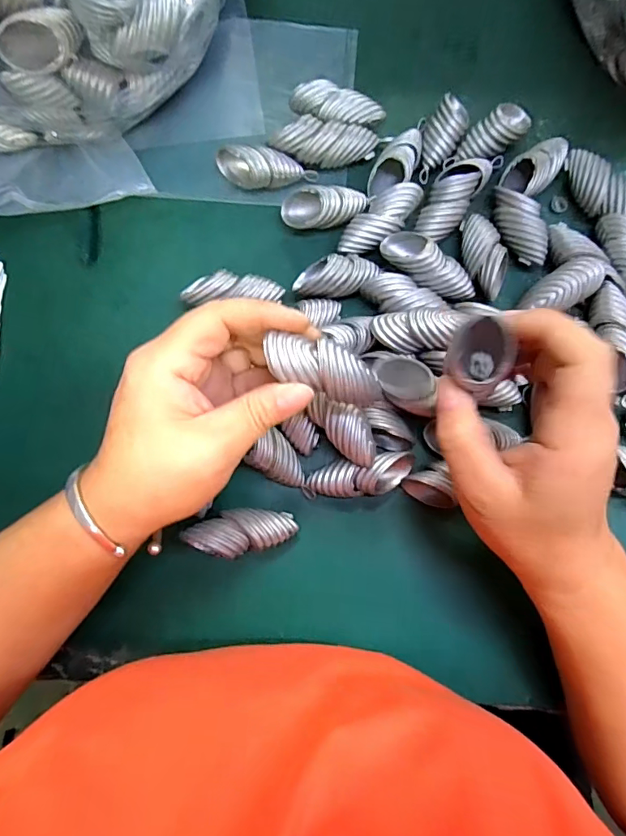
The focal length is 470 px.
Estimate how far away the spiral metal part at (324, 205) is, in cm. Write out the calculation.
Edge pixels: (280, 208), (366, 207)
Physical size: about 5.9 cm
Size in pixels = sqrt((366 - 280)^2 + (208 - 207)^2) = 86 px
Distance = focal length * physical size / size in pixels = 470 * 5.9 / 86 = 32.2 cm
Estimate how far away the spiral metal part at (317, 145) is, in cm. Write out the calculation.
Edge pixels: (274, 134), (373, 154)
Physical size: about 7.0 cm
Size in pixels = sqrt((373 - 274)^2 + (154 - 134)^2) = 101 px
Distance = focal length * physical size / size in pixels = 470 * 7.0 / 101 = 32.6 cm
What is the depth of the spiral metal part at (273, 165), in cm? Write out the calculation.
Edge pixels: (219, 172), (316, 172)
Physical size: about 6.7 cm
Size in pixels = 316 - 219 = 97 px
Distance = focal length * physical size / size in pixels = 470 * 6.7 / 97 = 32.5 cm
